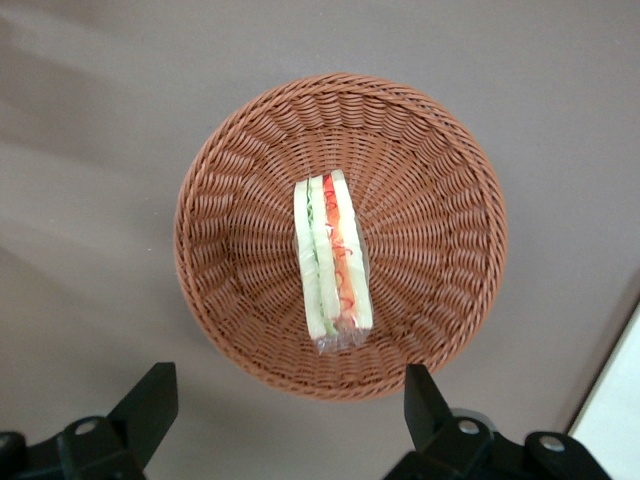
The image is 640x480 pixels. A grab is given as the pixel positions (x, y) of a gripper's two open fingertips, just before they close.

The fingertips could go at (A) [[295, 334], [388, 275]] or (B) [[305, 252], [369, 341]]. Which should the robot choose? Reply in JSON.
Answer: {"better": "A", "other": "slips"}

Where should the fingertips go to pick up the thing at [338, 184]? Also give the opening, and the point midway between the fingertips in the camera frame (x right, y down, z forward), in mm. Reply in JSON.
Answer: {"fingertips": [[283, 310], [393, 284]], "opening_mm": 88, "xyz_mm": [12, 41, 304]}

